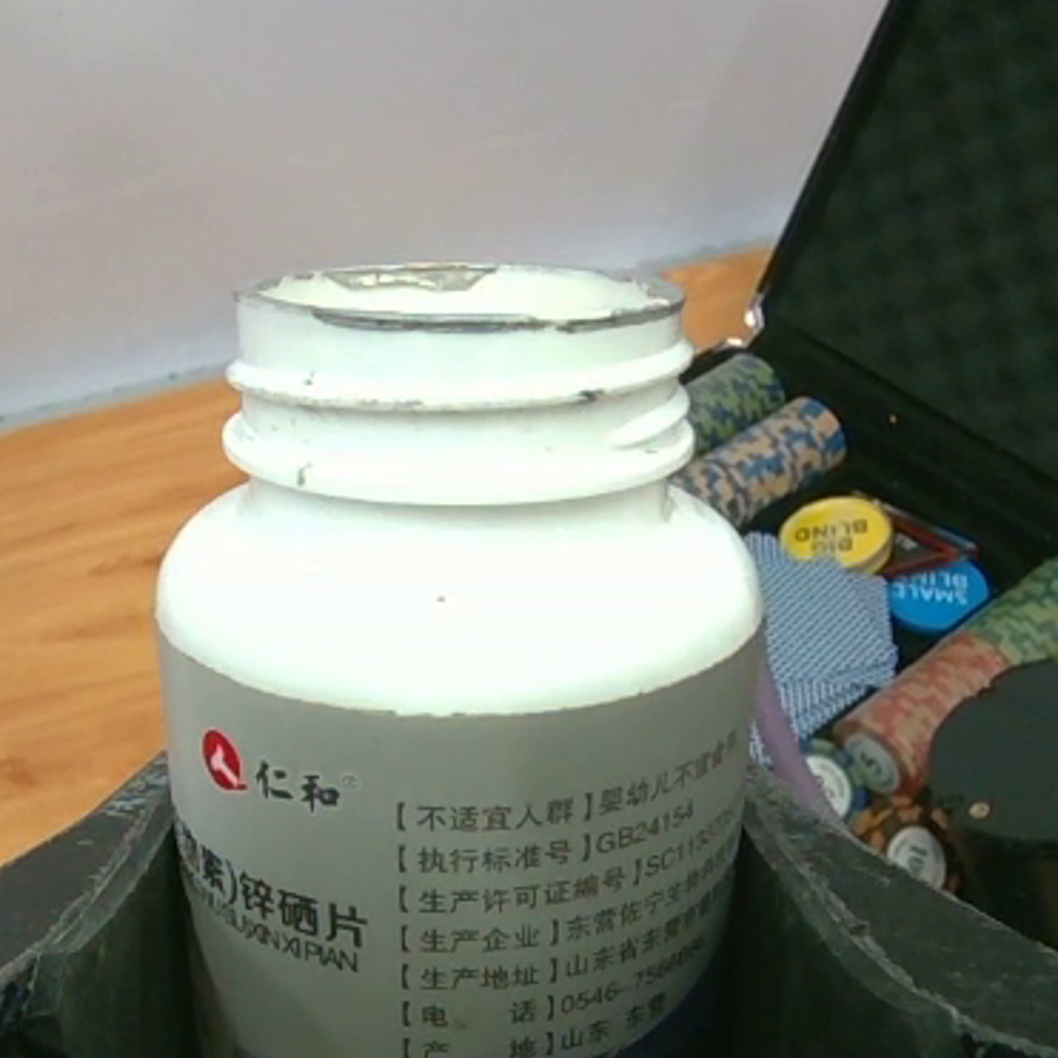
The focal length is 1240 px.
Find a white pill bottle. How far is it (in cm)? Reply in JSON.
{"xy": [460, 608], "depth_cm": 8.5}
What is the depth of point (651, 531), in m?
0.093
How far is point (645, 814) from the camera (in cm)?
9.1
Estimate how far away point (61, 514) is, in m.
0.638
